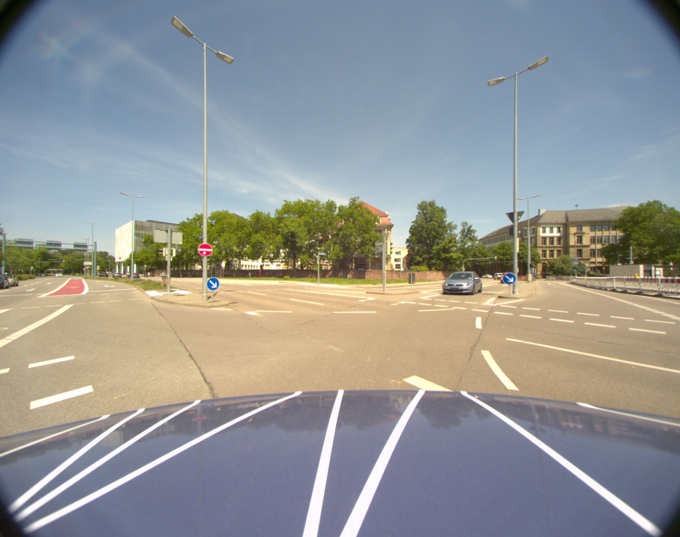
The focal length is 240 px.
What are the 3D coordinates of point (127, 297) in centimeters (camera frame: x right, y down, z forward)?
(-1365, 172, 1526)

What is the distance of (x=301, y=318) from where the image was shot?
8.02 meters

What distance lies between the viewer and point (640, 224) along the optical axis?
61034 millimetres

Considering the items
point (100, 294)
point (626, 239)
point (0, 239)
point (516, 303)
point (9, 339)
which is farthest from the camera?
point (626, 239)

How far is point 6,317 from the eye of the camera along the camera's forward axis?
931cm

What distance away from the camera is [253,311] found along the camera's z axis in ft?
31.2

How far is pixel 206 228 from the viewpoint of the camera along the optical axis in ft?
223

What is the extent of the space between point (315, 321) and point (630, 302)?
50.5 feet

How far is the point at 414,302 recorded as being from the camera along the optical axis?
11434mm

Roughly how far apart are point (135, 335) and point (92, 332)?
1.62m

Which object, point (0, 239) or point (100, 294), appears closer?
point (100, 294)

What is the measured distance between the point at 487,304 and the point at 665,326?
4.75 meters

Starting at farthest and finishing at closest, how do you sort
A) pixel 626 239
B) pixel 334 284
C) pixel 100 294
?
1. pixel 626 239
2. pixel 334 284
3. pixel 100 294

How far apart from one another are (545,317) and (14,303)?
2581 centimetres

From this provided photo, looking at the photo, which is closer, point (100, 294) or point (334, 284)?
point (100, 294)

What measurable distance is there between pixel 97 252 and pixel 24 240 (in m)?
9.16

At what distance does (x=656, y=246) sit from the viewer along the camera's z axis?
57840 mm

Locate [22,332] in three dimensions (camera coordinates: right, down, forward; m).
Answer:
(-9.33, 1.79, 6.99)

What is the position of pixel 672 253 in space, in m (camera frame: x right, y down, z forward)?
(78.75, -4.22, 56.79)

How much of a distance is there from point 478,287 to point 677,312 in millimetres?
7294

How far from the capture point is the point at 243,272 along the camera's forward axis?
63.0 meters

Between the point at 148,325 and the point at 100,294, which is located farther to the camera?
the point at 100,294

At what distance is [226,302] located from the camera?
12292 mm
